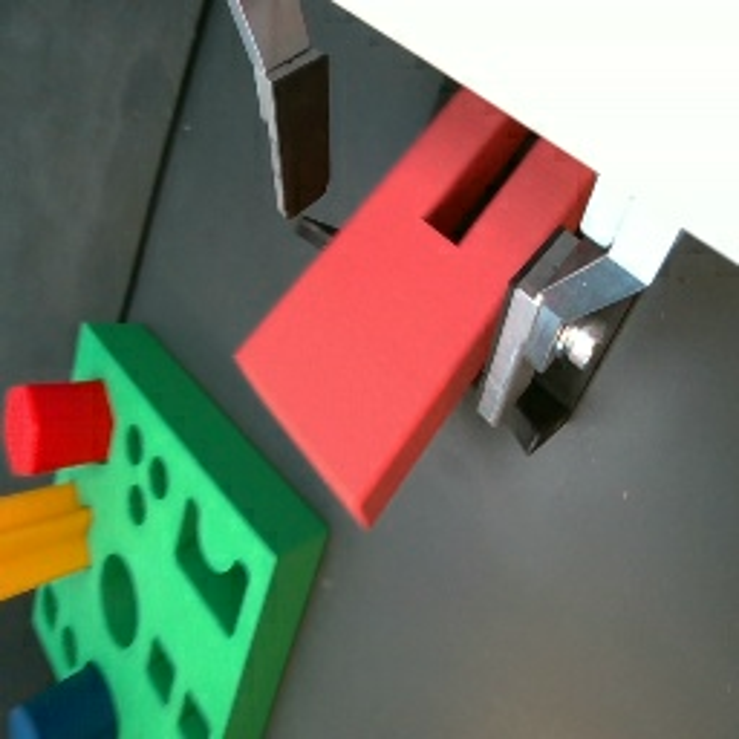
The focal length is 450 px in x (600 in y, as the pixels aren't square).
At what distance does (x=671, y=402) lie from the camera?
188mm

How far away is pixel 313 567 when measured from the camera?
0.287m

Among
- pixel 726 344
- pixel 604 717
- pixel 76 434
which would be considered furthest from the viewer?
pixel 76 434

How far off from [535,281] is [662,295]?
12.0 cm

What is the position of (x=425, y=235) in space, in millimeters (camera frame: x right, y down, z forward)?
(24, -38, 168)

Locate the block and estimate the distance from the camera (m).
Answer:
(391,321), 0.157 m

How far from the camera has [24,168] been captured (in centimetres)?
34.6

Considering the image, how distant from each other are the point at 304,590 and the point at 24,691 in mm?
325

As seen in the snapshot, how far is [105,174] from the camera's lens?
0.357m

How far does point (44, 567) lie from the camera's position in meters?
0.327

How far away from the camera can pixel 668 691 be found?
19.1 cm

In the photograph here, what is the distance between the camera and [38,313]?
38.6 centimetres

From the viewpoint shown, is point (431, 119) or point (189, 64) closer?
point (431, 119)

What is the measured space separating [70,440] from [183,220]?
0.148 m

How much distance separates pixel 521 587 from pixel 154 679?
0.842ft

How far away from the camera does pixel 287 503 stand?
0.288 metres

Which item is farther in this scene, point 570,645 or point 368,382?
point 570,645

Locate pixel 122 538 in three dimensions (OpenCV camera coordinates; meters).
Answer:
(-0.174, 0.091, 0.328)
